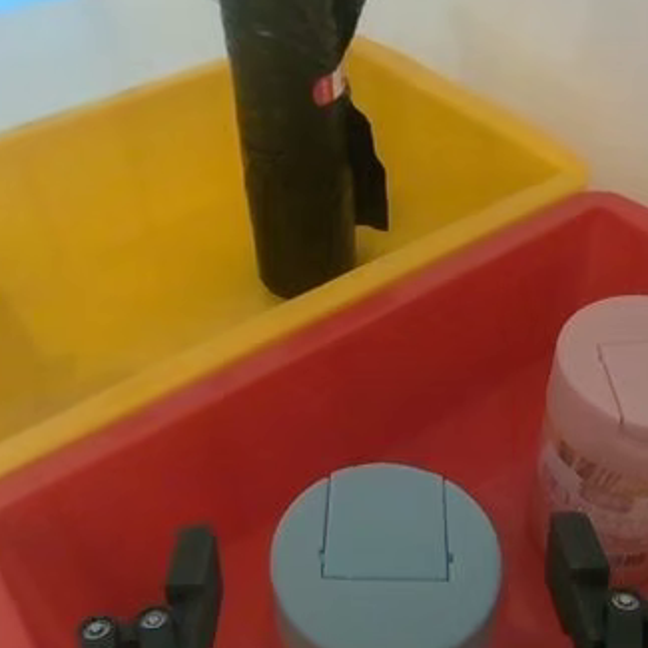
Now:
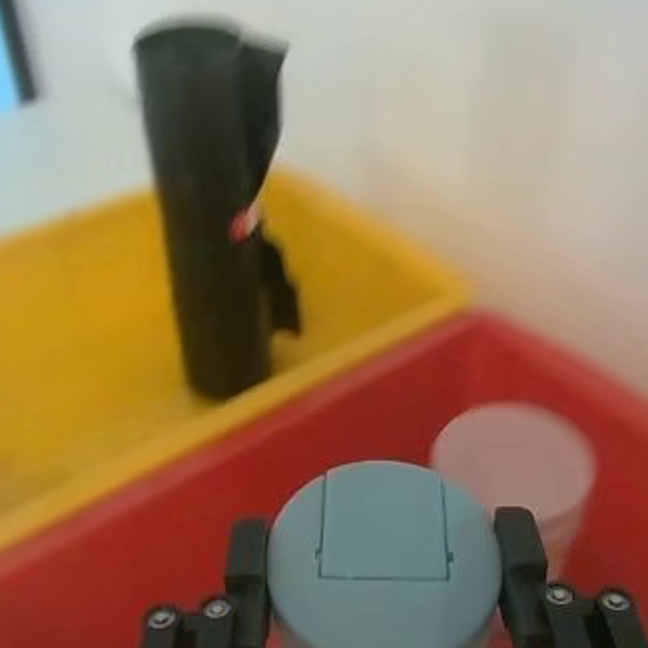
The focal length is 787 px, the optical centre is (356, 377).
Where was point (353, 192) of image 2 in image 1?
[444, 69]
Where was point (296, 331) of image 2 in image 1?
[383, 218]
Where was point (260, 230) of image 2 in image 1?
[347, 96]
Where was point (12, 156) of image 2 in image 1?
[73, 42]
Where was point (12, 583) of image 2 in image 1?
[72, 484]
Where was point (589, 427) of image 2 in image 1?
out of view
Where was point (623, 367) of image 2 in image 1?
out of view
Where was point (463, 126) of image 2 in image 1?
out of view
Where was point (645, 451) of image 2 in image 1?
out of view
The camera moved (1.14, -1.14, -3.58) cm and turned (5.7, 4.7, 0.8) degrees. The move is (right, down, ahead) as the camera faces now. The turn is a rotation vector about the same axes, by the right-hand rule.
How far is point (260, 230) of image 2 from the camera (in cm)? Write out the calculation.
In image 1: (347, 96)
Lens distortion: small
Without the rotation = (347, 96) rotated by (-5.7, -4.7, -0.8) degrees = (280, 181)
Parallax in y = 181 − 230 = -49 px
Pixels from centre = 181 − 377 = -196 px
Depth = (focal length × move down − pixels from centre × move ahead) ÷ parallax = (787 × (-1.14) − (-196) × (-3.58)) ÷ (-49) = (-897.18 − 701.68) ÷ (-49) = -1598.86 ÷ (-49) = 32.6 cm
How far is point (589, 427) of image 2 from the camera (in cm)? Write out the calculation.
In image 1: out of view, so can't triangulate
Estimated depth ≈ 28.6 cm
